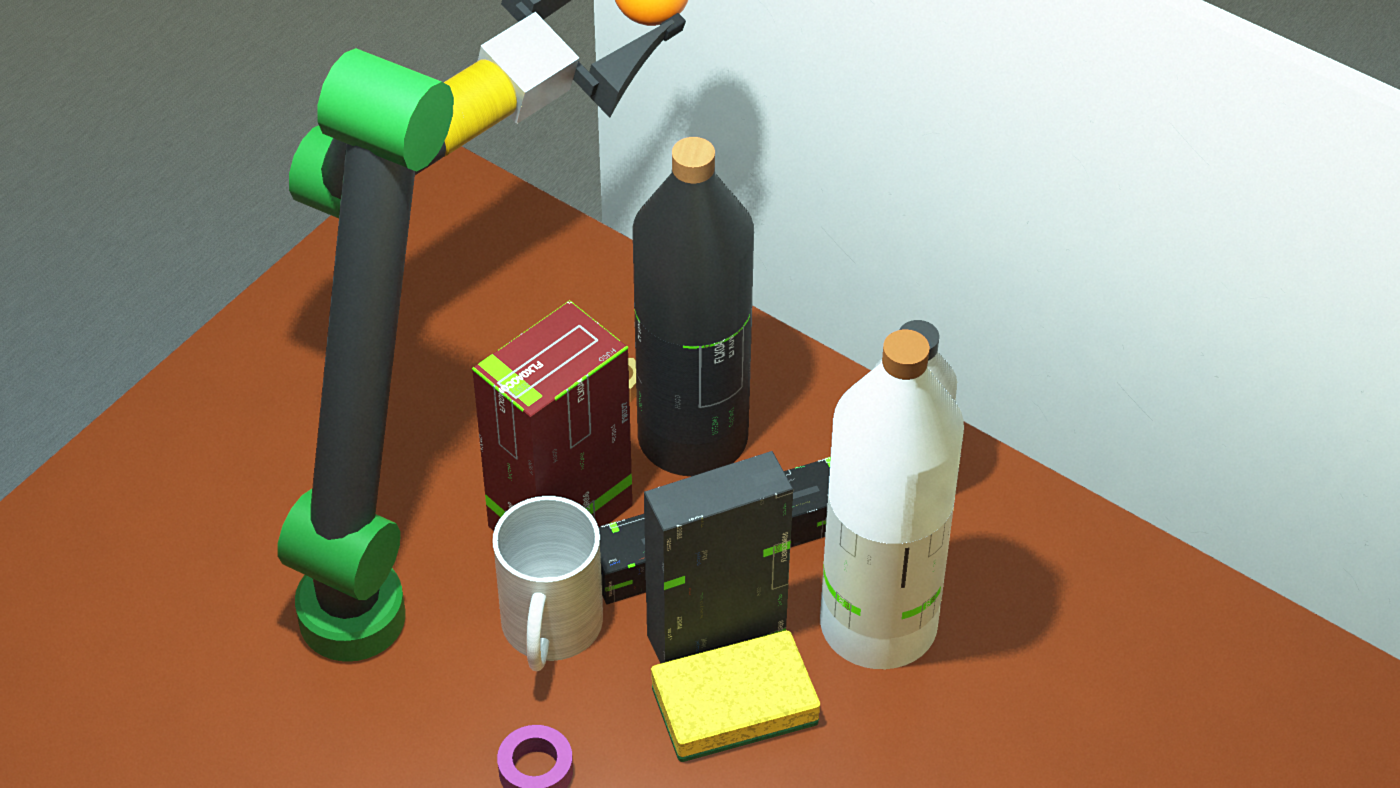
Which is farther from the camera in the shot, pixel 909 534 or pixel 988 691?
pixel 988 691

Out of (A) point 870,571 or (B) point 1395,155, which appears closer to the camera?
(A) point 870,571

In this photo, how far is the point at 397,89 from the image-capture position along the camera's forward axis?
5.250ft

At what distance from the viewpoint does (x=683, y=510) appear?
5.700 ft

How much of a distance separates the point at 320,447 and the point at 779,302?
0.835m

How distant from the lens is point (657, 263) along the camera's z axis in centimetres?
180.5

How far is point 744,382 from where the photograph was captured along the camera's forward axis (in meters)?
1.929

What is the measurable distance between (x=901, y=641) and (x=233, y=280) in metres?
1.376

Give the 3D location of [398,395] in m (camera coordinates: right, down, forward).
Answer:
(-0.241, 0.001, 2.031)

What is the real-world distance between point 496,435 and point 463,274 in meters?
0.311

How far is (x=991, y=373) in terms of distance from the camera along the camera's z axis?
93.37 inches

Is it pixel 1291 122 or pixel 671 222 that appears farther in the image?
pixel 1291 122

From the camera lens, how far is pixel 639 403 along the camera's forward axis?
1.955 meters

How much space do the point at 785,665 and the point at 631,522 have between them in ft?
0.542

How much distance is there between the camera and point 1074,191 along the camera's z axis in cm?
214.1

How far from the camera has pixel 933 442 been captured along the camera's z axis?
5.524 feet

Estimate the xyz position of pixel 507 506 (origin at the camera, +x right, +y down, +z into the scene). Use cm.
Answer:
(-14.4, 8.4, 189.6)
